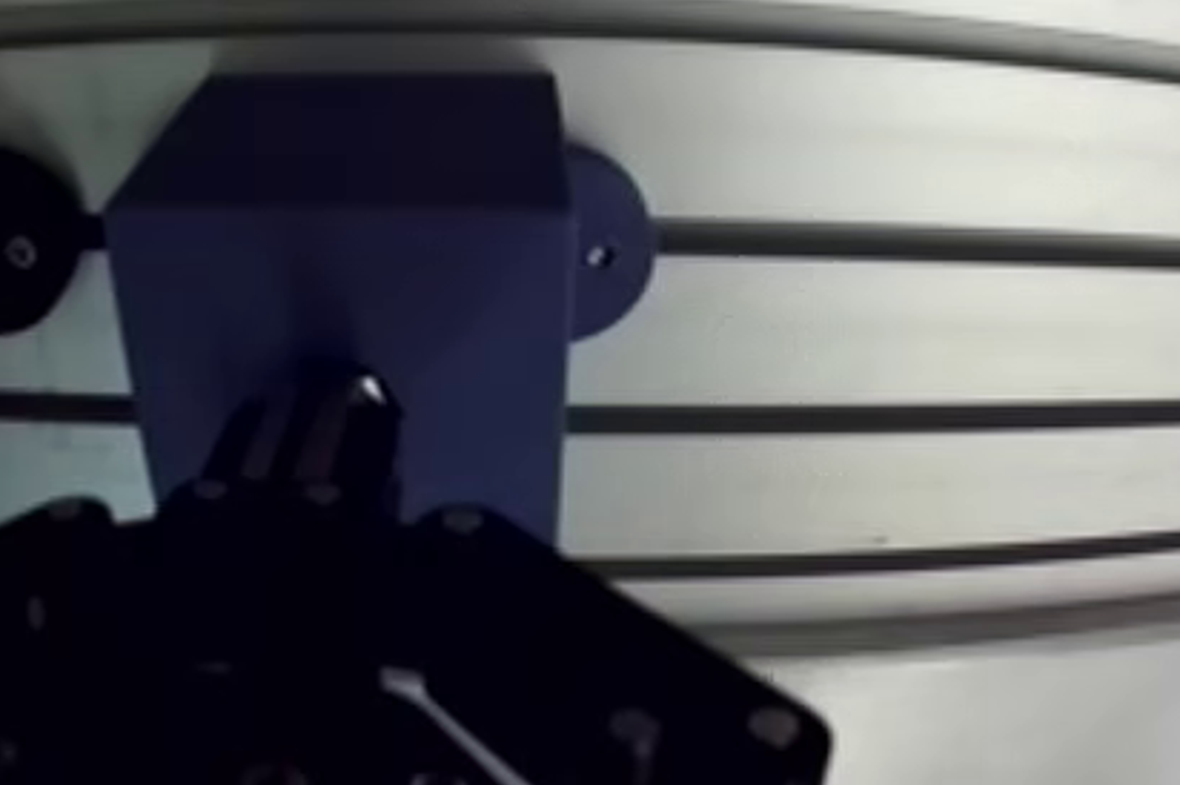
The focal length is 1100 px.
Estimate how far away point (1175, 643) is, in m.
0.308
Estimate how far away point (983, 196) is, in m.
0.239
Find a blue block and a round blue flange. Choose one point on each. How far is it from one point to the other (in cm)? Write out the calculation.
Blue block: at (339, 219), depth ≈ 16.7 cm
Round blue flange: at (605, 199), depth ≈ 23.0 cm
Difference in the image plane ≈ 4.7 cm
Depth difference = 23.0 - 16.7 = 6.3 cm
Distance = √(difference in the image plane² + depth difference²) = √(4.7² + 6.3²) = 7.9 cm
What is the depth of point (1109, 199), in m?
0.240
